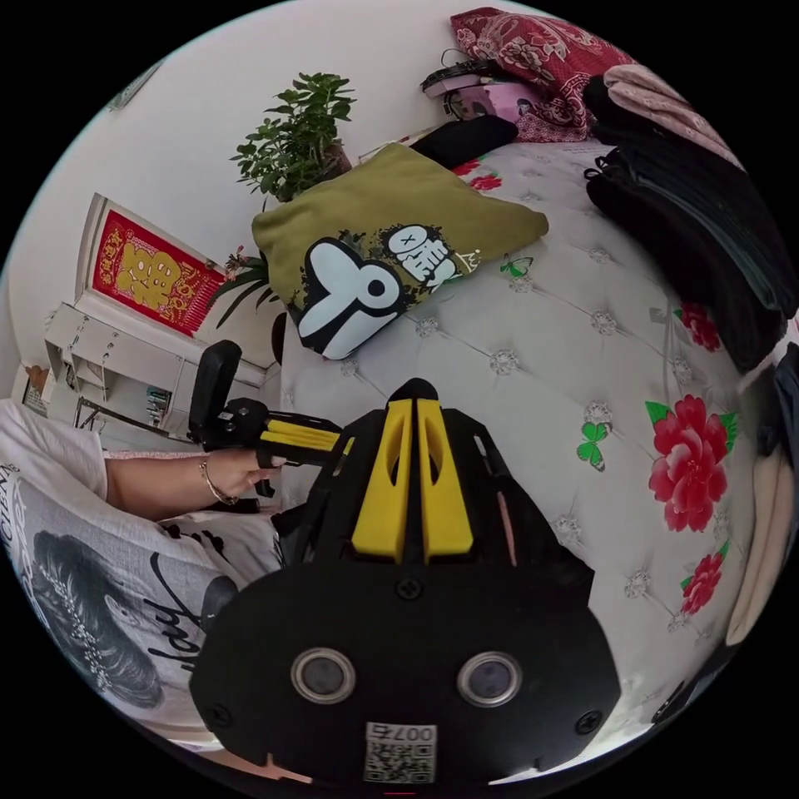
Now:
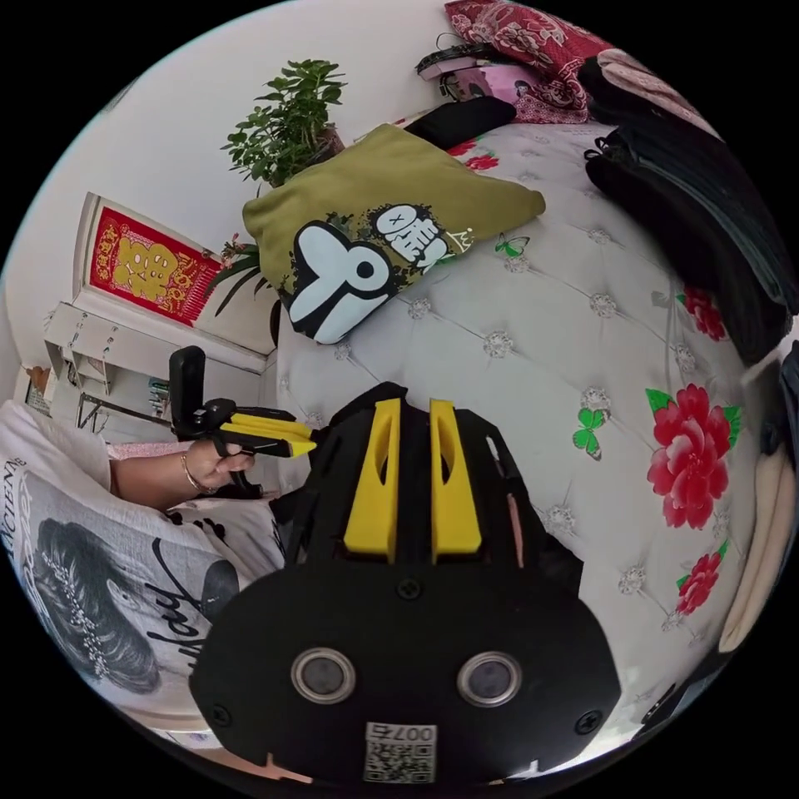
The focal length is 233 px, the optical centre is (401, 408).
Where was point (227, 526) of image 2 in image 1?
[226, 539]
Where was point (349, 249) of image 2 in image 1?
[360, 267]
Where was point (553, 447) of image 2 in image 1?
[558, 460]
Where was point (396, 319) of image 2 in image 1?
[404, 336]
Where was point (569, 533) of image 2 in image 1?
[576, 542]
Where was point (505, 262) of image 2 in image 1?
[510, 282]
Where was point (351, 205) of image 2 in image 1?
[363, 223]
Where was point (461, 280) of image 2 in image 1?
[467, 299]
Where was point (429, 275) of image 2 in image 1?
[437, 294]
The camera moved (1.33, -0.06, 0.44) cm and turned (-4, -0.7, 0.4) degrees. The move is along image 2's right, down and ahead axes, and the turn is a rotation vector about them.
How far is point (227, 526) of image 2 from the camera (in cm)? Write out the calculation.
In image 1: (226, 539)
Lens distortion: too large to triangulate
Depth by eye ~ 27.2 cm
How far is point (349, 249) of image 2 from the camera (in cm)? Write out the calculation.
In image 1: (360, 267)
Lens distortion: too large to triangulate
Depth by eye ~ 22.2 cm
